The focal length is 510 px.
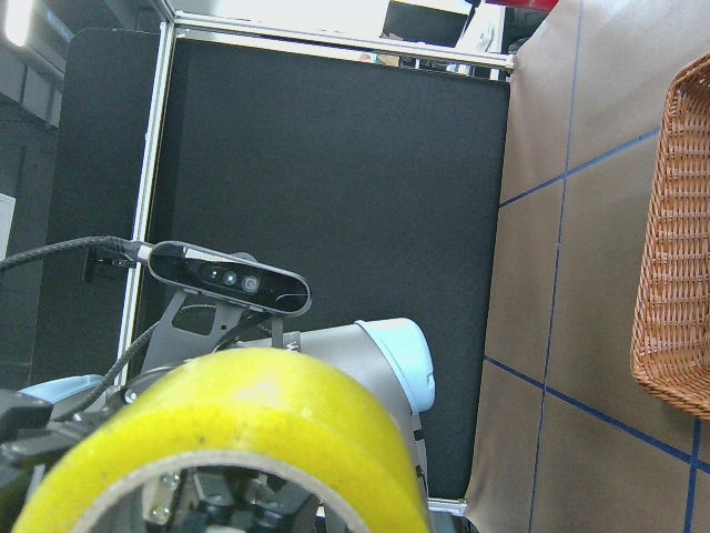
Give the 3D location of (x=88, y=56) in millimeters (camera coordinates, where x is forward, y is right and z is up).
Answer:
(1317, -690, 538)

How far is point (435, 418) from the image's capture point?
1322 millimetres

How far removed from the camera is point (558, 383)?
0.890 metres

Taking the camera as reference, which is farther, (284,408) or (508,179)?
(508,179)

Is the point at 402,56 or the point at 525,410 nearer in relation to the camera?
the point at 525,410

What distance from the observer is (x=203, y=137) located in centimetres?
134.1

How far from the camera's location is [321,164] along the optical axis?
1348mm

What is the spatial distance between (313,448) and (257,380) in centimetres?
2.1

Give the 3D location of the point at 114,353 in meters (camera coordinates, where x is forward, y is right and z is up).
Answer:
(1.273, -0.600, -0.220)

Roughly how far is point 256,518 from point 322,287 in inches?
45.79

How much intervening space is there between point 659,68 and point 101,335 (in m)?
1.274

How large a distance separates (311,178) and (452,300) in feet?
1.601

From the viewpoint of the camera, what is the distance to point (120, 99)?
4.313 feet

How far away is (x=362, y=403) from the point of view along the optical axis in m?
0.131

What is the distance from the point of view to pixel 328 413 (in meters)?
0.112

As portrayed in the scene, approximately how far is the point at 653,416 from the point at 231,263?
57.6 centimetres

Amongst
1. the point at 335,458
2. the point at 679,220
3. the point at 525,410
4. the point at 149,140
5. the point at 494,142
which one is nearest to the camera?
the point at 335,458

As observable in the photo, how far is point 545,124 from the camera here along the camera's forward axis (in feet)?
3.573

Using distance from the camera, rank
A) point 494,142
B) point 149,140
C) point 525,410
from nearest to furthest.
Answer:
point 525,410
point 149,140
point 494,142

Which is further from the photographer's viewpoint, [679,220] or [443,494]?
[443,494]

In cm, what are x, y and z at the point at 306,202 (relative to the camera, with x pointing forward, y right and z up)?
(134.4, -13.0, 16.3)

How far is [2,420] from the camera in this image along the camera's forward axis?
23.2 centimetres

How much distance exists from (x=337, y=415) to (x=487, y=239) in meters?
1.286
